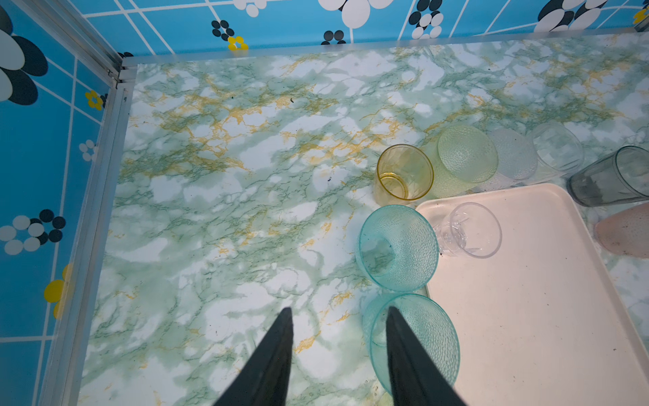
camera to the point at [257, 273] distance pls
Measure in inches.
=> 12.3
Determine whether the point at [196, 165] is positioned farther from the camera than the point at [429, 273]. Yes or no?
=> yes
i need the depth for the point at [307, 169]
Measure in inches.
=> 14.5
